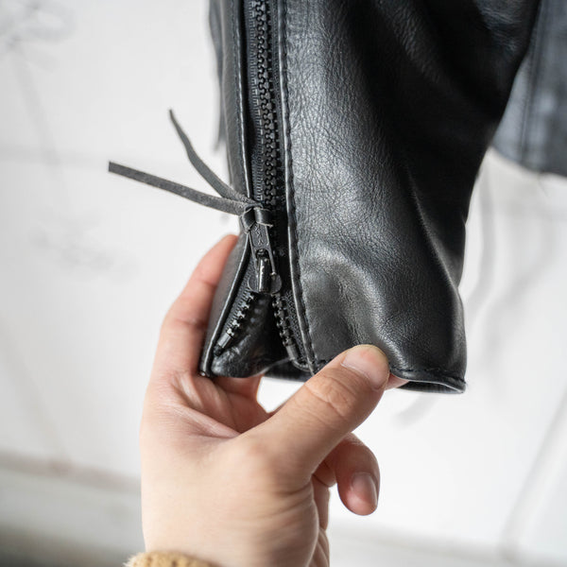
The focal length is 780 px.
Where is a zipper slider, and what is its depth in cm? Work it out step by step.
Location: (261, 250)
Edges: (254, 207), (268, 293)
Apparent span = √((268 − 254)² + (293 − 207)²) = 87 px
Real span ≈ 3.8 cm
Depth = focal length × real span ÷ apparent span = 780 × 3.8 ÷ 87 = 34.1 cm
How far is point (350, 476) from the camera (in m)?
0.416
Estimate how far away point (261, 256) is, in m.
0.342
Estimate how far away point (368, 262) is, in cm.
33.2
